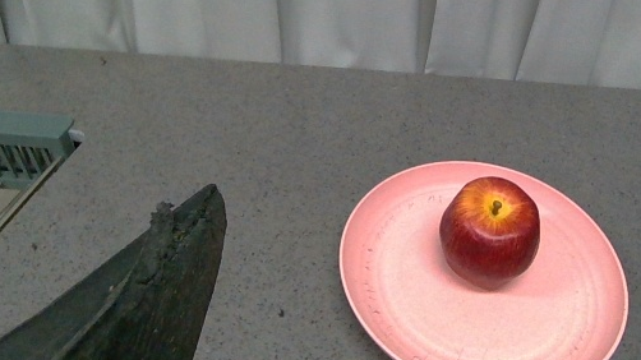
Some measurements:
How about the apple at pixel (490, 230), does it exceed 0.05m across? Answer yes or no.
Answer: yes
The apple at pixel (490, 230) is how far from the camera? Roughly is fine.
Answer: ~15in
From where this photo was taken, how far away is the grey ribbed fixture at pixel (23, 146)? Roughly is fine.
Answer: ~23in
